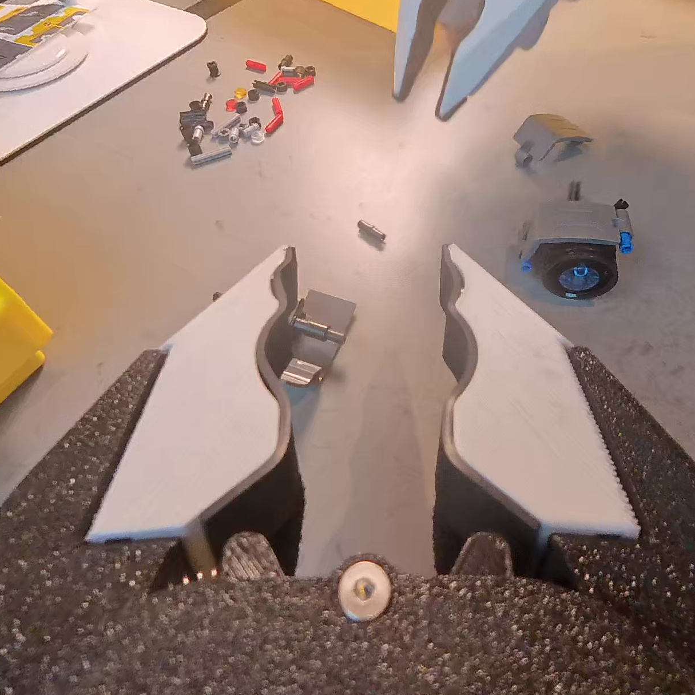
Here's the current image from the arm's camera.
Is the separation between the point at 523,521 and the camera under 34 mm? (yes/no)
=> no
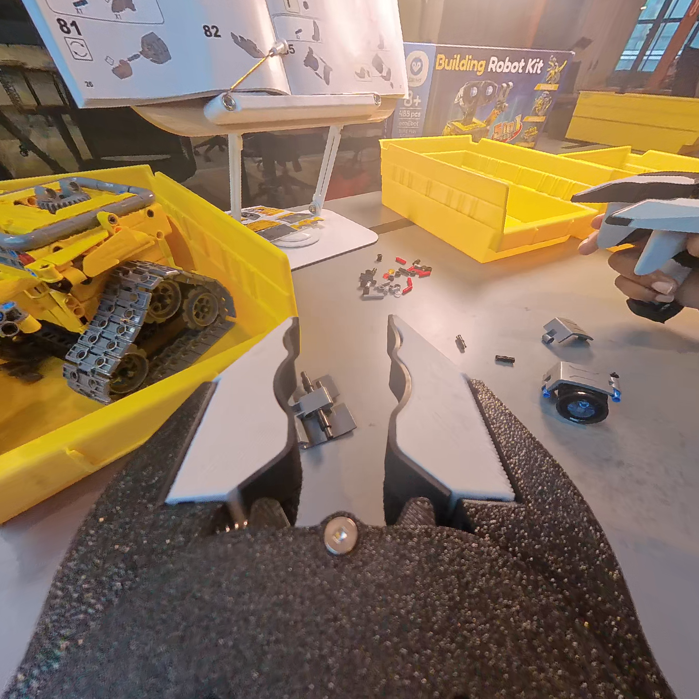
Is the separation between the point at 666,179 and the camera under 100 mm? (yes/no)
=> no
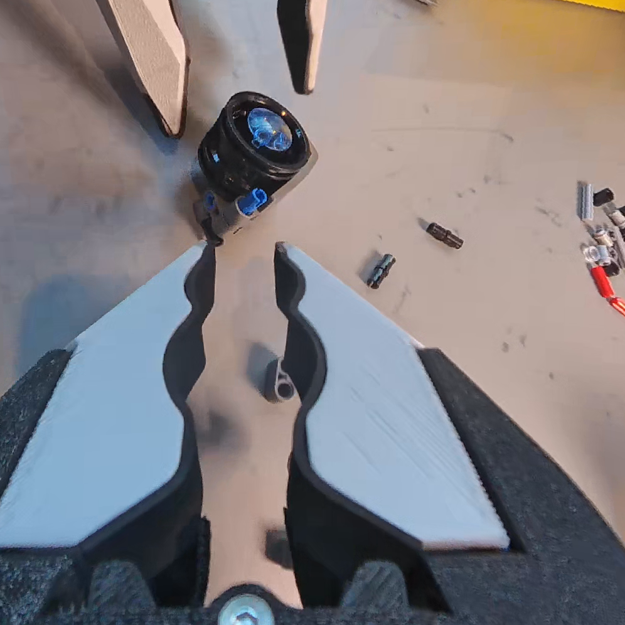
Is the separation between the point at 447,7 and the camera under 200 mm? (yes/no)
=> no
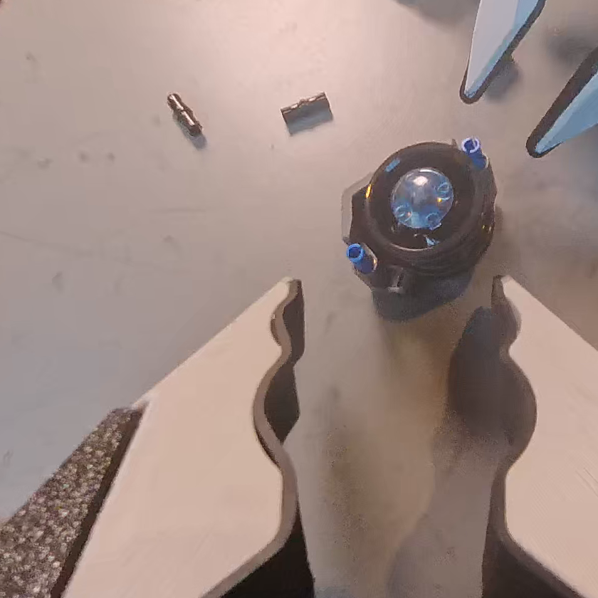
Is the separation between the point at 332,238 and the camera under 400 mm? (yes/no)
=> yes
